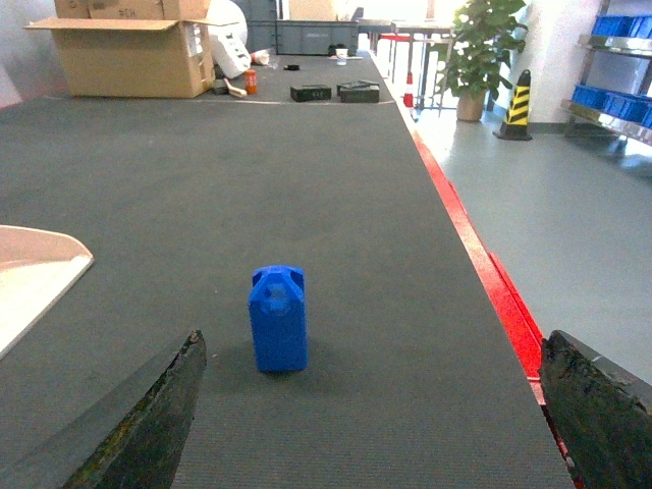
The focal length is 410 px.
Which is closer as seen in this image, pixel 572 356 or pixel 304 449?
pixel 572 356

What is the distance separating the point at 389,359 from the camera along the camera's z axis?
38.0 cm

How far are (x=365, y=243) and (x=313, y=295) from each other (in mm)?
143

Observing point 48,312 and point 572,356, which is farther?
point 48,312

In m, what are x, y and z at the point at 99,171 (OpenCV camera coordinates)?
(-0.478, -0.164, 0.822)

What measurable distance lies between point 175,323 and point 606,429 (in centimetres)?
40.8

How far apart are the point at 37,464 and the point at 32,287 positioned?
0.508 m

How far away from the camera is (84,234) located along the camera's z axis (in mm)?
587

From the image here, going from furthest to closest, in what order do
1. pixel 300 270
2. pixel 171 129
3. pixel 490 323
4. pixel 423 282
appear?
pixel 171 129, pixel 423 282, pixel 490 323, pixel 300 270

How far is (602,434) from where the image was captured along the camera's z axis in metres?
0.078

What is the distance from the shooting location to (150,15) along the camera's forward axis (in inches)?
53.88

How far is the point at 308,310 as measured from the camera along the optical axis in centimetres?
44.1

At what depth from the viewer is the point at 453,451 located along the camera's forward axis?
0.301 metres

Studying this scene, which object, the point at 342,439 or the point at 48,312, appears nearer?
the point at 342,439

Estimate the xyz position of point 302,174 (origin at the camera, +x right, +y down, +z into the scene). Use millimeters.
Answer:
(-63, -155, 817)

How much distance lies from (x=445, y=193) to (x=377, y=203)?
0.142 meters

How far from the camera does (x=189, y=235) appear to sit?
0.588 meters

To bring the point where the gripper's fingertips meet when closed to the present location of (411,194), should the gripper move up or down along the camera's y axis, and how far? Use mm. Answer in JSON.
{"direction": "up", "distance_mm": 128}

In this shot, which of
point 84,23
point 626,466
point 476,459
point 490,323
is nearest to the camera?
point 626,466

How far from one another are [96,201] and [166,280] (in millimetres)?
319

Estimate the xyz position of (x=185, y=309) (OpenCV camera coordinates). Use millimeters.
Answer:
(-161, 62, 441)

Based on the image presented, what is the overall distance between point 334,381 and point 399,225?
1.081 feet

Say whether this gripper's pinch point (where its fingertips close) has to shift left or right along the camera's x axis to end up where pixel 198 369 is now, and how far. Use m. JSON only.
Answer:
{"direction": "left", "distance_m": 0.041}

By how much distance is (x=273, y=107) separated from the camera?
1.341 metres

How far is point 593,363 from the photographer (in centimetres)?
8.7

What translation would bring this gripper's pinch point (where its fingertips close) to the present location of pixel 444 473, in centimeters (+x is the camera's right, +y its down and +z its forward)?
(7.0, 13.5, 18.6)

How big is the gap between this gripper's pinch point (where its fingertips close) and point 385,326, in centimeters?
32.6
